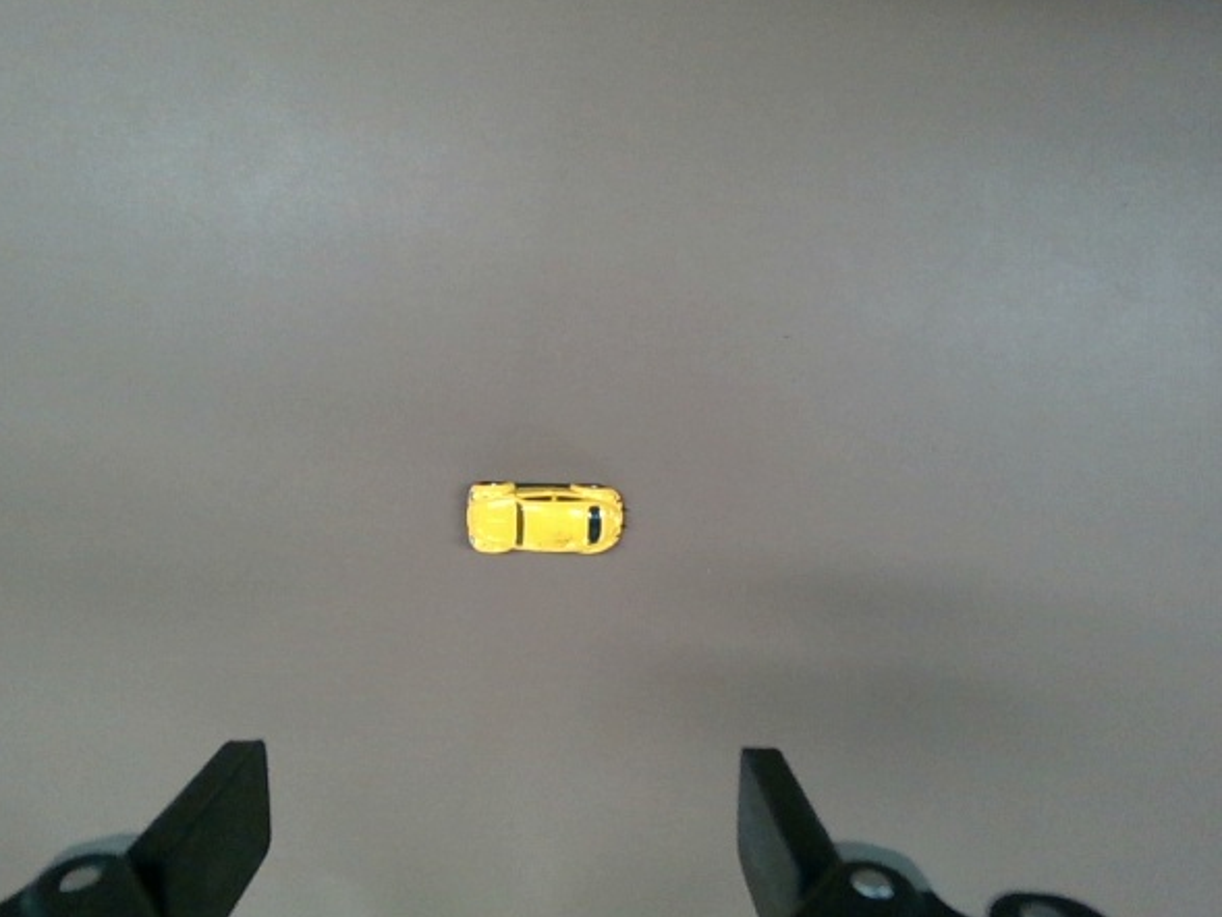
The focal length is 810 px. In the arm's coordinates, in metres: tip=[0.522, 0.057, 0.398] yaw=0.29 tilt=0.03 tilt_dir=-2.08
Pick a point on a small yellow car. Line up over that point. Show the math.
Small yellow car: pixel (544, 517)
Going straight down, the gripper lands at: (555, 478)
Gap right in the image ~ -0.007 m
Gap up in the image ~ -0.020 m
Image right, in the arm's axes = (cos(yaw), sin(yaw)) = (cos(0.29), sin(0.29)) = (0.958, 0.286)
Image up, in the arm's axes = (-sin(yaw), cos(yaw)) = (-0.286, 0.958)
Move = gap right * image right + gap up * image up = -0.007 * (0.958, 0.286) + (-0.020) * (-0.286, 0.958) = (-0.001, -0.021) m
Goal = tip + move = (0.522, 0.057) + (-0.001, -0.021) = (0.521, 0.036) m
Length of the move = sqrt((-0.001)**2 + (-0.021)**2) = 0.021 m
Lined up already (within 0.02 m)? 0.021 >= 0.02, so no
